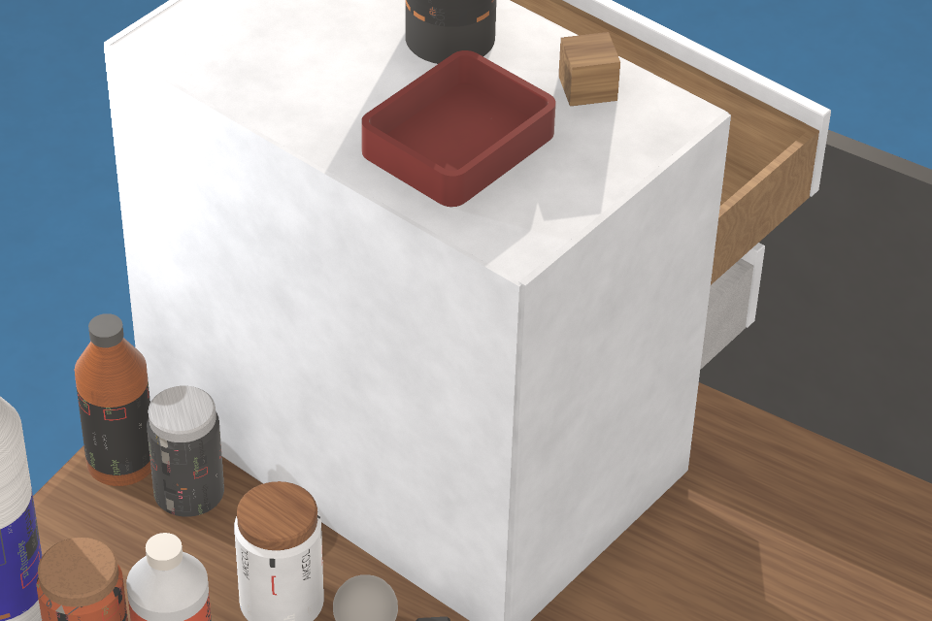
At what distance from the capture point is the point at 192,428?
7.136 ft

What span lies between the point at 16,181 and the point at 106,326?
188.0 centimetres

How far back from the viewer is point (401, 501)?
7.017ft

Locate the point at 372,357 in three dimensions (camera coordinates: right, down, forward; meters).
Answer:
(-0.078, 0.039, 2.045)

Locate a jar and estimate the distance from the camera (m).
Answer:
(81, 582), 2.019 m

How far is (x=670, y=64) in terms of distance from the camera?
227.1 centimetres

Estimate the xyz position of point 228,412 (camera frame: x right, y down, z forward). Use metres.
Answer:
(-0.217, 0.094, 2.255)

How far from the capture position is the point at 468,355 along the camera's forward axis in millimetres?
1951

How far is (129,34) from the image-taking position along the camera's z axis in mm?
2069

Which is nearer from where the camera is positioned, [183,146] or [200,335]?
[183,146]

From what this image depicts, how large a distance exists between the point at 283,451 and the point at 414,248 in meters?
0.374

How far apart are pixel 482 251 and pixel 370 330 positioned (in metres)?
0.179

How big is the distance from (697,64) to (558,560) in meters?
0.474

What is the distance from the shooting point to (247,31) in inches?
81.69

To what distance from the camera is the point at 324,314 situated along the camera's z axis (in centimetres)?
205.7

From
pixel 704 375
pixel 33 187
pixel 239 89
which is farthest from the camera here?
pixel 33 187

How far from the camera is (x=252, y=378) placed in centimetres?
219.3

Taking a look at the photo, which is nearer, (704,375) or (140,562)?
(140,562)
